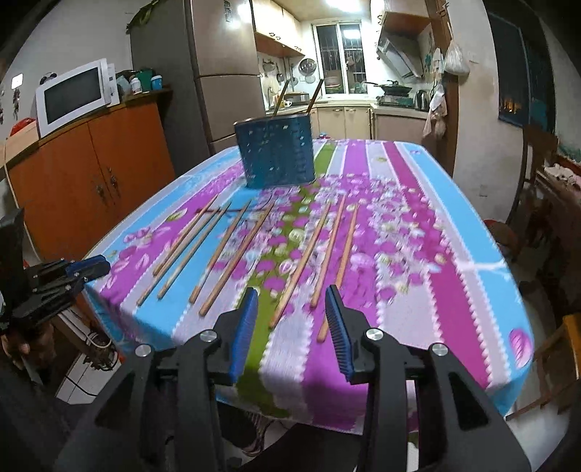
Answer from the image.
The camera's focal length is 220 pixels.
viewer distance to the surface at (190, 351):
2.6 in
lens-to-surface at (106, 243) distance:
14.8 in
true distance the surface at (106, 243) to the surface at (358, 115):
125.6 in
camera range to the surface at (265, 131):
14.6 in
distance to the surface at (182, 283) minus distance to the surface at (377, 331):
7.0 in
the surface at (465, 118) depth:
38.0 in
